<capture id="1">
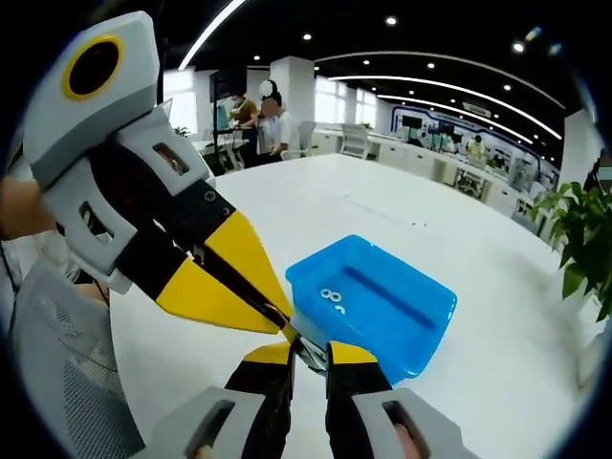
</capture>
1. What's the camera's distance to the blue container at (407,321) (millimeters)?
Roughly 216 mm
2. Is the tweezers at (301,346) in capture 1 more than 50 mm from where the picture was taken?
Yes
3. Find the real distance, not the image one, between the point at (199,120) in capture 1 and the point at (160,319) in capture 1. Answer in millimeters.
Roughly 4059 mm
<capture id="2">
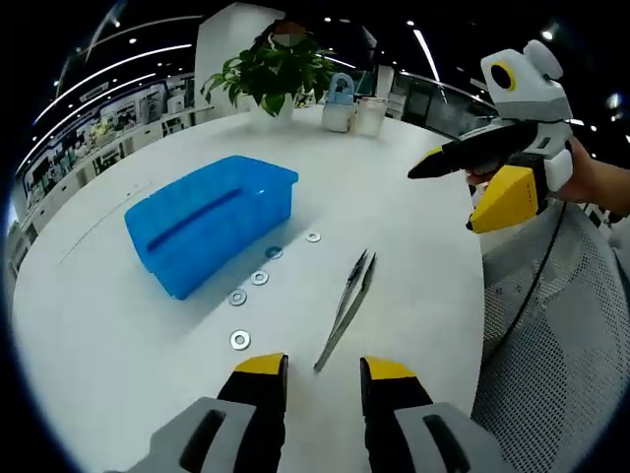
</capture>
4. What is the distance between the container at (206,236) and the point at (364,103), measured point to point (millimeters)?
Roughly 588 mm
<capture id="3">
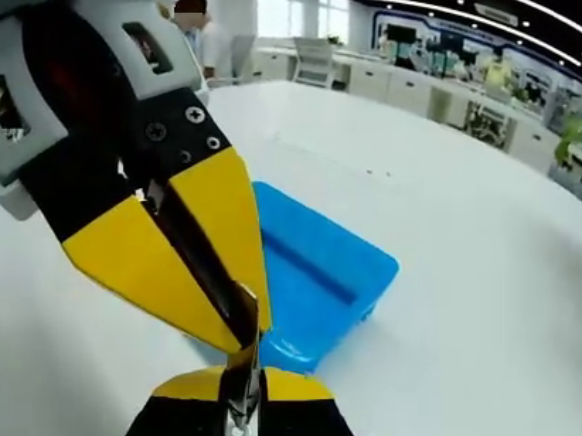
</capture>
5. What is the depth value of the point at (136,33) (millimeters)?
Roughly 73 mm
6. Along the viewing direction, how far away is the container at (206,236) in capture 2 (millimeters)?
Roughly 144 mm
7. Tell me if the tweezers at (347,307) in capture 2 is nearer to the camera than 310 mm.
Yes
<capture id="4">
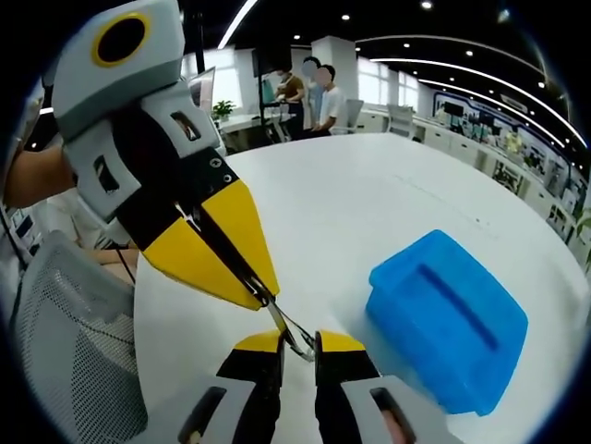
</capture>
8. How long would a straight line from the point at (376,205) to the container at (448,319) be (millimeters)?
Roughly 228 mm
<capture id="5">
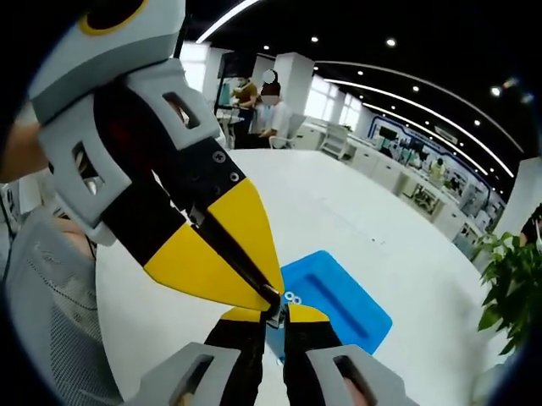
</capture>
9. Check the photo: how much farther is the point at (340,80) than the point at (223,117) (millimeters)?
Roughly 1928 mm
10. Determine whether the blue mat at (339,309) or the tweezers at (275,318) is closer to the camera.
The tweezers
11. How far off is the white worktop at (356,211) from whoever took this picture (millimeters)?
Roughly 534 mm
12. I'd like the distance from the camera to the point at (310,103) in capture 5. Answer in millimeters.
Roughly 4169 mm
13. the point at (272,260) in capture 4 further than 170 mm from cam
Yes
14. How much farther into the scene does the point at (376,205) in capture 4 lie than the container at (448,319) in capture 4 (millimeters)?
Roughly 176 mm
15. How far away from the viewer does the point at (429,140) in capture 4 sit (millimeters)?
Roughly 1806 mm
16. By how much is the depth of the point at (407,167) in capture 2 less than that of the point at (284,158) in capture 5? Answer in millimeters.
387 mm
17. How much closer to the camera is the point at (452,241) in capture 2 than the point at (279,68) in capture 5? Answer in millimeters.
2911 mm
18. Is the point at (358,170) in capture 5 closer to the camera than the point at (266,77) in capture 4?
No
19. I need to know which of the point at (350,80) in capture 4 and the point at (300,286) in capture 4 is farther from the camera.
The point at (350,80) in capture 4
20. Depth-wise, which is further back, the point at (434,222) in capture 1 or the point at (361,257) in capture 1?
The point at (434,222) in capture 1
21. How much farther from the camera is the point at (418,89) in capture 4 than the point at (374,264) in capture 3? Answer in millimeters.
3342 mm
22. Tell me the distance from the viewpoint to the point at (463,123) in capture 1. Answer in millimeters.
Roughly 3455 mm
